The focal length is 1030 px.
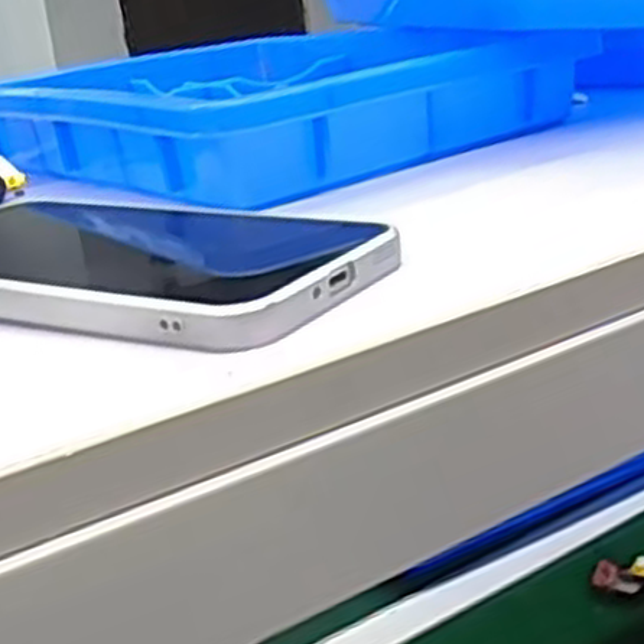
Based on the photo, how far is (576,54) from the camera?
18.15 inches

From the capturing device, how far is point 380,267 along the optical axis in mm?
278

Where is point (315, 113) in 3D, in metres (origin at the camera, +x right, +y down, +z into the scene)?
(-0.002, -0.077, 0.375)

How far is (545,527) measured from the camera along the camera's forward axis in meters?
0.91

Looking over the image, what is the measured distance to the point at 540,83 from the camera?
17.70 inches

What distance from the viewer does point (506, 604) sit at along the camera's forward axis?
82.2 cm

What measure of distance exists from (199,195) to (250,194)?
1.03 inches

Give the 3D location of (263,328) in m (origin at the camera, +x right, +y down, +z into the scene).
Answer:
(-0.014, 0.001, 0.243)

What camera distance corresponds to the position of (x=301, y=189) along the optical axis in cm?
38.6

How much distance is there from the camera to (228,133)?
365 mm

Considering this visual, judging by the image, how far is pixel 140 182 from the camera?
0.43m

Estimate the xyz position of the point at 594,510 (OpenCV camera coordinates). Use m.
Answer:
(0.243, 0.166, 0.924)

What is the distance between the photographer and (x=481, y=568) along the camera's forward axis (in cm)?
87.1
